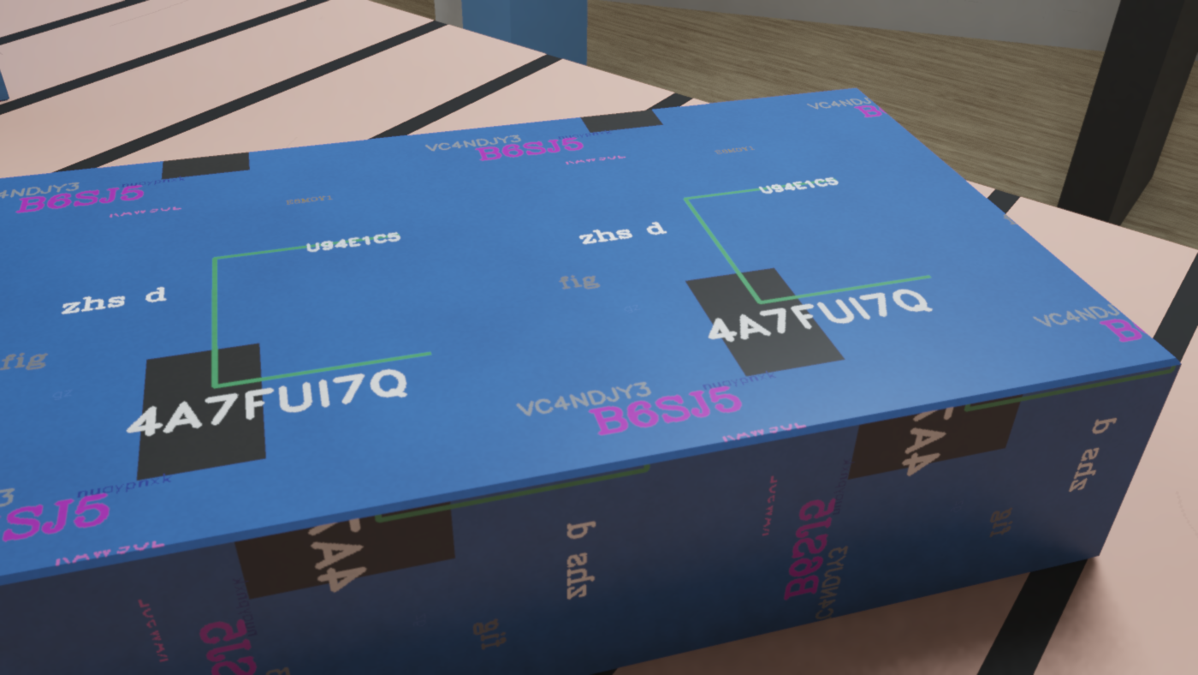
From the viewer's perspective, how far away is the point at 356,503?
0.454 feet

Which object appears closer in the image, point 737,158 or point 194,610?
point 194,610

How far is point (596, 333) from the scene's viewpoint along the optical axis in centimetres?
16.9

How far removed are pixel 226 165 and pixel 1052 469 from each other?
16.3 cm

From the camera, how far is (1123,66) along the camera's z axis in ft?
4.557

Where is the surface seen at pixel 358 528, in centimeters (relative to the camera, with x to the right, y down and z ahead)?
(-3.1, 2.5, 13.8)

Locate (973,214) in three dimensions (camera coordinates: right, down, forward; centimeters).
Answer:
(7.1, -2.3, 20.3)

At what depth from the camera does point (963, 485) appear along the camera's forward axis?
0.169 meters

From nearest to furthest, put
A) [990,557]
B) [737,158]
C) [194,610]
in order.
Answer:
[194,610]
[990,557]
[737,158]

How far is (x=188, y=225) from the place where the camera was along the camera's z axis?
0.194 meters

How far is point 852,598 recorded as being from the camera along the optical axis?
0.179m

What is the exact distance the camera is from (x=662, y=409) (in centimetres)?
15.5

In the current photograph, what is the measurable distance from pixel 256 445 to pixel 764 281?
0.285 feet

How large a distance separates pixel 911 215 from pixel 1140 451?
2.26 inches

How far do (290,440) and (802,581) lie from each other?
0.083 metres

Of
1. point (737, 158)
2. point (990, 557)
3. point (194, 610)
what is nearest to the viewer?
point (194, 610)

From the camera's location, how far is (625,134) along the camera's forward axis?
0.228 meters

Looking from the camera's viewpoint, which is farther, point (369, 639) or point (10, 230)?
point (10, 230)

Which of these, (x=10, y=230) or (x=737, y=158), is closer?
(x=10, y=230)

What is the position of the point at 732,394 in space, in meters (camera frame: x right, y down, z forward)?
(0.020, 0.008, 0.158)

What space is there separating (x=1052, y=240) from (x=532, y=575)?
0.638 feet

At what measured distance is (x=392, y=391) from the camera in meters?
0.157

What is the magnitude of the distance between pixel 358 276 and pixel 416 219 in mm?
21
